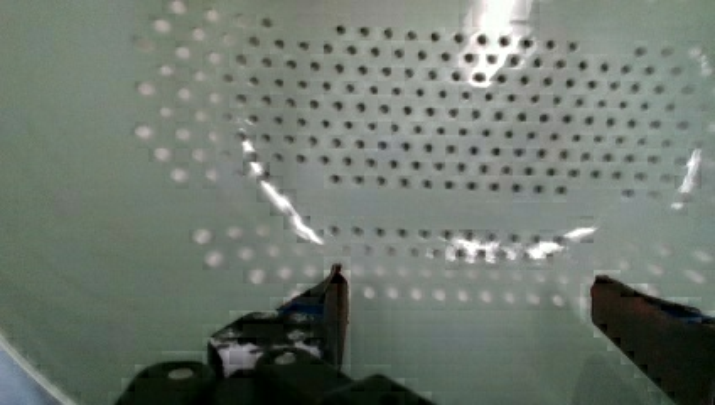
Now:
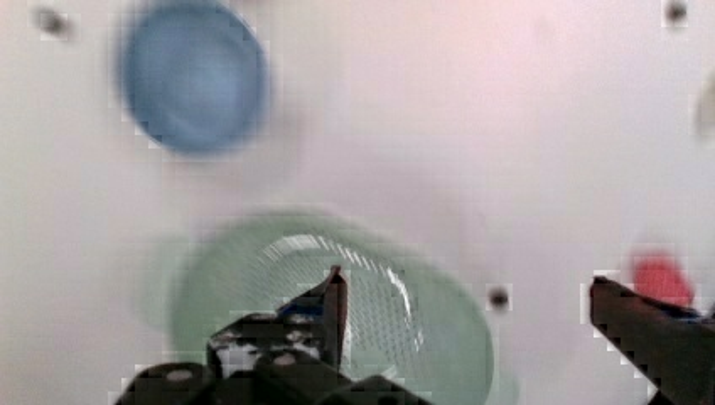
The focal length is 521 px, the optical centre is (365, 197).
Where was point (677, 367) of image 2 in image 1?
on the gripper
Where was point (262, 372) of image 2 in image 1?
on the gripper
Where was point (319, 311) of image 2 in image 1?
on the gripper
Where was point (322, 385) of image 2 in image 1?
on the gripper
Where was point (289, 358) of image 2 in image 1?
on the gripper
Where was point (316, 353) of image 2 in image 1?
on the gripper
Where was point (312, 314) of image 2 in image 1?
on the gripper
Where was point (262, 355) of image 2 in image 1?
on the gripper
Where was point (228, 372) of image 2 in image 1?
on the gripper
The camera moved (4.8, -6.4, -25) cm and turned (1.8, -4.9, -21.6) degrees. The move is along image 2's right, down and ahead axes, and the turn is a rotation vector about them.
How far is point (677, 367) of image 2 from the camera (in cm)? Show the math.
In image 1: it moves with the camera, so can't triangulate
Estimated depth ~ 12.5 cm
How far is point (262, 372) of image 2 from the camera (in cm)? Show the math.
In image 1: it moves with the camera, so can't triangulate
Estimated depth ~ 10.3 cm
